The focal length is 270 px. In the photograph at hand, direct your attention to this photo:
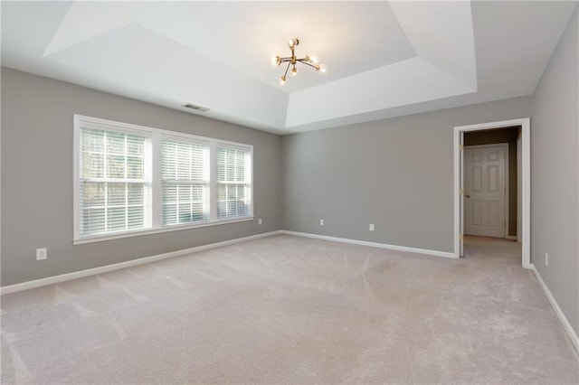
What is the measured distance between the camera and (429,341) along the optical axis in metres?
1.99

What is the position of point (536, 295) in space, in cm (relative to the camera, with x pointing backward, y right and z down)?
(-281, 260, 108)

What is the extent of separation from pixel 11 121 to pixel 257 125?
3604 millimetres

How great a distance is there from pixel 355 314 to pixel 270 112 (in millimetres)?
3994

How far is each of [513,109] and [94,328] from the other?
567 cm

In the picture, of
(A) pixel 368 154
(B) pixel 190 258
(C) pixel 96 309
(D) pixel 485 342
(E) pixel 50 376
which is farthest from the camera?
(A) pixel 368 154

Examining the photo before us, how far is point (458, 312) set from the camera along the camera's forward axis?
2441 millimetres

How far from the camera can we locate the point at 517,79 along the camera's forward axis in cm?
327

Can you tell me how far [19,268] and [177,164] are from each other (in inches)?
93.4

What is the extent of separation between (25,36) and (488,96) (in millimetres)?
5471

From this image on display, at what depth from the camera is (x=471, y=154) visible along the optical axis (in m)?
6.42

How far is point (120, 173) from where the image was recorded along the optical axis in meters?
3.86

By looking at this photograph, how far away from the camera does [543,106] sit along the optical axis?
10.1 feet

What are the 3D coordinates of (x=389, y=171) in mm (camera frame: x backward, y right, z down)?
(-5027, 1890, -402)

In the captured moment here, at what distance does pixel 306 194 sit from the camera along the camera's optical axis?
6.21 metres

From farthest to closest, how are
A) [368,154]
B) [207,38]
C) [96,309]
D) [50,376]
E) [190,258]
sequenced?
[368,154] → [190,258] → [207,38] → [96,309] → [50,376]

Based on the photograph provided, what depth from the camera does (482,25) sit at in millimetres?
2236

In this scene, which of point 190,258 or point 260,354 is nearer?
point 260,354

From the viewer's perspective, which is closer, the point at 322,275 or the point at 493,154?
the point at 322,275

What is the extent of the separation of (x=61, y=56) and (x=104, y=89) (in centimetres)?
77

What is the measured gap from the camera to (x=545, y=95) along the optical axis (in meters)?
2.99

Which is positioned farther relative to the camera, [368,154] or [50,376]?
[368,154]

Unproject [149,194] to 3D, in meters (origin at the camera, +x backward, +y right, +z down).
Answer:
(-4.20, -2.20, 0.04)
